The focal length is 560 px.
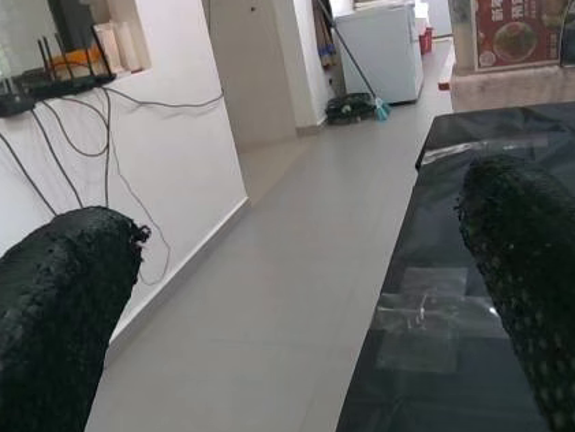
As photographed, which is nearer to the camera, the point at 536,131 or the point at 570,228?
the point at 570,228

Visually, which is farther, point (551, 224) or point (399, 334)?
point (399, 334)

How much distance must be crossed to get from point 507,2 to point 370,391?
107.1cm

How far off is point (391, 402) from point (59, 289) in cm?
33.5

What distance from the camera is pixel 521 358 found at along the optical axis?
87 mm

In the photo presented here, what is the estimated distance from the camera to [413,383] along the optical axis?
386mm

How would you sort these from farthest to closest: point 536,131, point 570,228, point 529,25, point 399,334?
point 529,25 > point 536,131 > point 399,334 > point 570,228

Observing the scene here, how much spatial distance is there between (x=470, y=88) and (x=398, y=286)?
87.8 centimetres

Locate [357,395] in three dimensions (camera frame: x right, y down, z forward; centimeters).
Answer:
(4.7, 12.0, 38.4)

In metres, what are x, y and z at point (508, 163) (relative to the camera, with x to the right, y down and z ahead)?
(0.039, -0.009, 0.097)

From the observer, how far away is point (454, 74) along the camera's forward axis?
127.7 cm

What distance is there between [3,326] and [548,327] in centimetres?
6.9

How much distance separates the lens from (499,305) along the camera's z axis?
0.304ft

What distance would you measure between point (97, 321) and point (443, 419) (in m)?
0.317

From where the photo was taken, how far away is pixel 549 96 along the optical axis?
3.887 feet

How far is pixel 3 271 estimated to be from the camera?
73 mm

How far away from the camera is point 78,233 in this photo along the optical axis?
83 millimetres

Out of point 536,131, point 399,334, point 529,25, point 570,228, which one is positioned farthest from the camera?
point 529,25

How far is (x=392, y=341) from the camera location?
1.412ft

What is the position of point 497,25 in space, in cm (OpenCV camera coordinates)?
(46.4, -42.0, 120.4)

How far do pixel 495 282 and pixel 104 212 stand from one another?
6.6 cm

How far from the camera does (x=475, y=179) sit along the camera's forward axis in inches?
3.93
